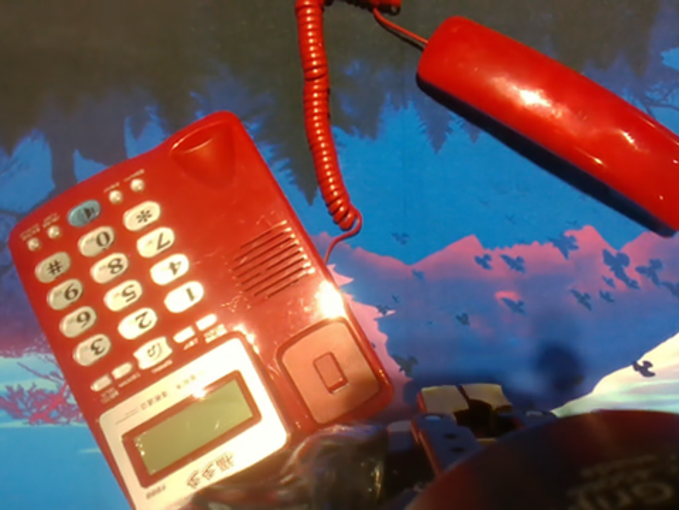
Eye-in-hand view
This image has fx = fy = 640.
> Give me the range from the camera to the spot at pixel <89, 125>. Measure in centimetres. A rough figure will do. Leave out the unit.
42
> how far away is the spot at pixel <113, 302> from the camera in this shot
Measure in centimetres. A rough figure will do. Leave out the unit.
38
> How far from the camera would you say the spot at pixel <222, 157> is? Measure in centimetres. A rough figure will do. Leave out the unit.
39
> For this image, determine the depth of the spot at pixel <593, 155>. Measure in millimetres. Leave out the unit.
379
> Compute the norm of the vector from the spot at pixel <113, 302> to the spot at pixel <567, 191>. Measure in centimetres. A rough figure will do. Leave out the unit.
29
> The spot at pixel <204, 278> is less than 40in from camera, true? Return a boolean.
true
